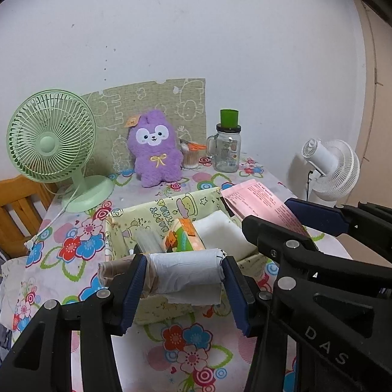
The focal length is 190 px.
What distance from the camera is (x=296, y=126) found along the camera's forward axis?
0.71 m

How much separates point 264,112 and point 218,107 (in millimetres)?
197

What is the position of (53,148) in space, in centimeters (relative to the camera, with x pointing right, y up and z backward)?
(-28.1, 10.2, -28.2)

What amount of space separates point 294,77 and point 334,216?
77.0cm

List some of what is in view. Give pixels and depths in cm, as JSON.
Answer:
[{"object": "pink packet", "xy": [259, 198], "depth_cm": 13.7}, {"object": "orange-green tissue pack", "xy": [184, 238], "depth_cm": 22.7}, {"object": "green fan", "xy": [51, 145], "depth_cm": 27.5}, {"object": "purple plush toy", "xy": [154, 148], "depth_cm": 47.7}, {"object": "white folded cloth", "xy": [220, 229], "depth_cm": 25.3}, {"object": "yellow cartoon-print fabric bin", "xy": [162, 208], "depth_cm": 29.3}]

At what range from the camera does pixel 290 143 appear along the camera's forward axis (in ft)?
2.46

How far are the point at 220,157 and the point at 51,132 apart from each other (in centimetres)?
44.3

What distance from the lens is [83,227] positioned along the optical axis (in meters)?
0.38

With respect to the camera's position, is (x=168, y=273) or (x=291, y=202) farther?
(x=291, y=202)

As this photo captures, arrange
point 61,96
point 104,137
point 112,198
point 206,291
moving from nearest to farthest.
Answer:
point 206,291
point 61,96
point 112,198
point 104,137

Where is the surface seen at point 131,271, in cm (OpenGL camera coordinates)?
(-3.3, -3.9, -8.7)

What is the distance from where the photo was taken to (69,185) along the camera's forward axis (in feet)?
1.77

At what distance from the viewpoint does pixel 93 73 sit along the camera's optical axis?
0.39 m

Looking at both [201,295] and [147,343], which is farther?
[147,343]

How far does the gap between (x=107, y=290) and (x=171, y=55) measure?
0.60 metres

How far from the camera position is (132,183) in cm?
52.8

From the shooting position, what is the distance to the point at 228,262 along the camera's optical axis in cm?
10.0

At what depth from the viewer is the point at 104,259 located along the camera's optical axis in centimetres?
30.6
